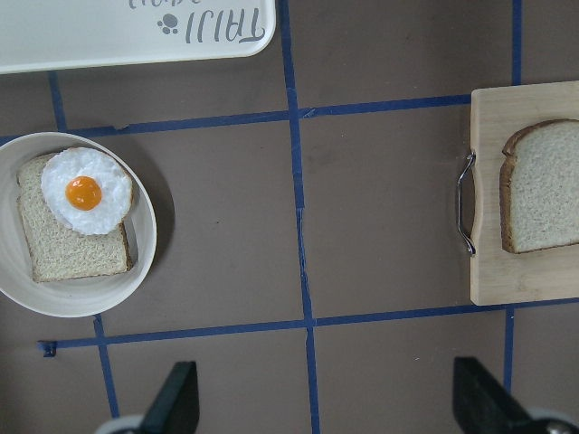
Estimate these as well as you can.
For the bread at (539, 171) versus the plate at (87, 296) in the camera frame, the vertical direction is up.
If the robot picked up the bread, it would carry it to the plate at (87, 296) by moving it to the left in the frame.
